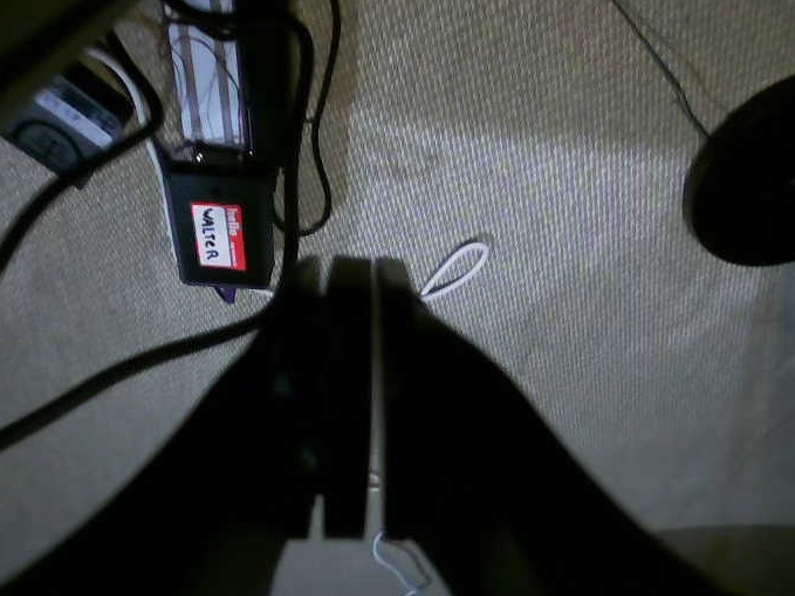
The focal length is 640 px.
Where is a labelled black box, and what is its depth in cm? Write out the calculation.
Pixel: (219, 234)
Endpoints: (216, 284), (218, 160)
Size in pixels = √((218 - 216)² + (284 - 160)²) = 124 px
Physical size ≈ 12.7 cm
Depth = focal length × physical size / size in pixels = 640 × 12.7 / 124 = 65.5 cm
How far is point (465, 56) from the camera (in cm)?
57.9
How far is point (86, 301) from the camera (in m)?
0.773
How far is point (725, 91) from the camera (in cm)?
59.7
